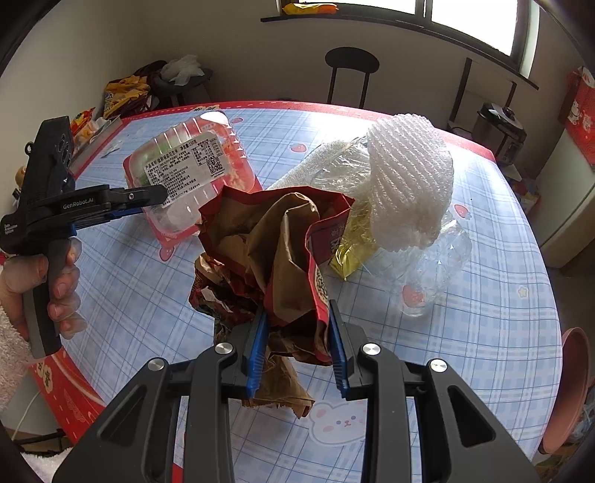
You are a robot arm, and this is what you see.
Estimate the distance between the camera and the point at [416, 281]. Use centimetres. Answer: 22.3 centimeters.
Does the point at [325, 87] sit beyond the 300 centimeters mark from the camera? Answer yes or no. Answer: No.
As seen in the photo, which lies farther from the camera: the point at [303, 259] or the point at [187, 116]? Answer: The point at [187, 116].
